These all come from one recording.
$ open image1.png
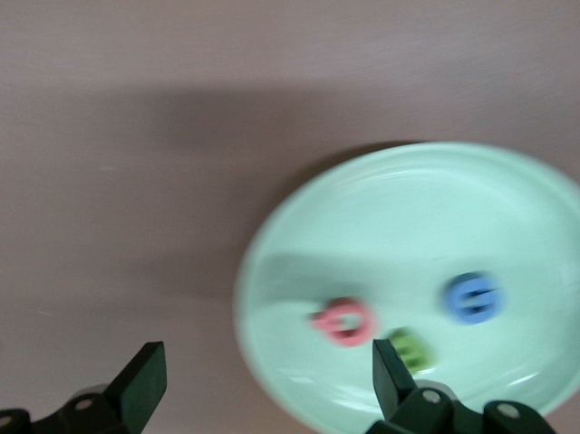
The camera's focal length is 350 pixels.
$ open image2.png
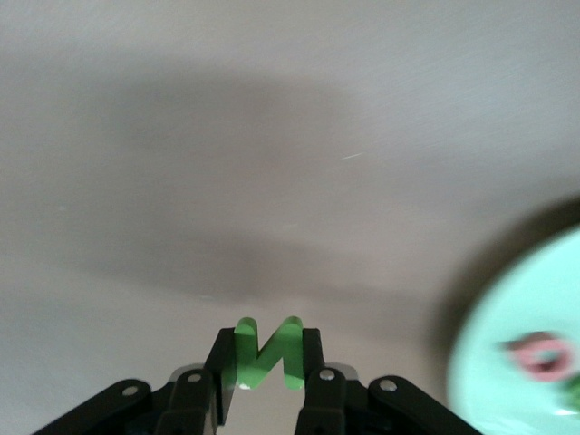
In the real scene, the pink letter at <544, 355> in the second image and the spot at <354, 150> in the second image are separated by 172 mm, point to point.
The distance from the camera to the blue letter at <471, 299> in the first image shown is 204 mm.
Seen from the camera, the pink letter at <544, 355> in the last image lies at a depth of 213 mm.
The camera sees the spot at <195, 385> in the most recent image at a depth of 111 mm.
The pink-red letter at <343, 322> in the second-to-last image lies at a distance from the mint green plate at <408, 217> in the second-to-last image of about 77 mm.
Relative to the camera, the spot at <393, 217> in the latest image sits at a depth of 196 mm.
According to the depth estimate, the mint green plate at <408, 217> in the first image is 194 mm from the camera.
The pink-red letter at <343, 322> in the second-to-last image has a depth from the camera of 219 mm.
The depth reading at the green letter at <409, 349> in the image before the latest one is 218 mm.
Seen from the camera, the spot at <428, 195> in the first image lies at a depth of 188 mm.
